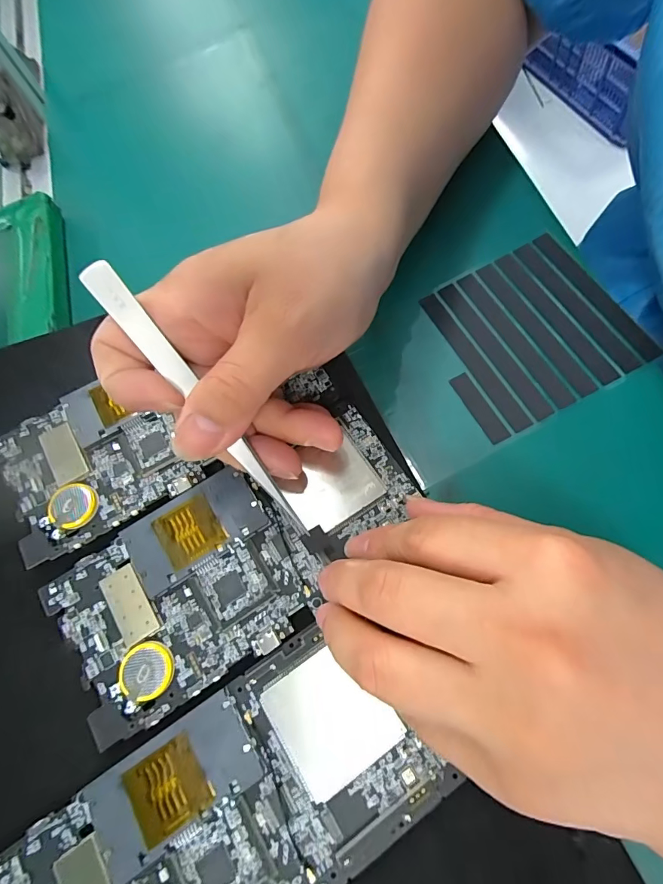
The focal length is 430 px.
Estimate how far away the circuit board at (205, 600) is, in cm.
18.3
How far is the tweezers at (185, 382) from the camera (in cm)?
16.0
